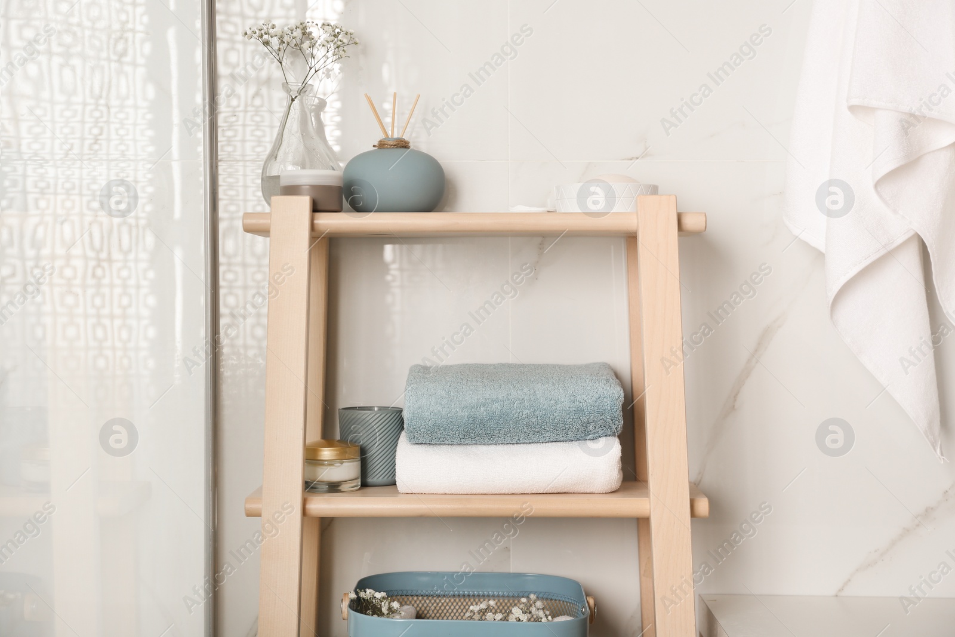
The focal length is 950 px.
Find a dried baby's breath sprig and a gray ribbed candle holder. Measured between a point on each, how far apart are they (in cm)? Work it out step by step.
Dried baby's breath sprig: pixel (305, 45), depth ≈ 133.3 cm
Gray ribbed candle holder: pixel (372, 439), depth ≈ 122.5 cm
Gap in the image plane ≈ 54.9 cm
Depth gap = 133.3 − 122.5 = 10.8 cm
Distance = √(gap in the image plane² + depth gap²) = √(54.9² + 10.8²) = 56.0 cm
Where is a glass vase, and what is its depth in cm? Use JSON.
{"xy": [298, 139], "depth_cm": 126.8}
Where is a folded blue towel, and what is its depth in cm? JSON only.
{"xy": [511, 403], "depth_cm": 116.7}
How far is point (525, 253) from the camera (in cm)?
135.6
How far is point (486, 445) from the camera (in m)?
1.19
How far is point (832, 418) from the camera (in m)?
1.35
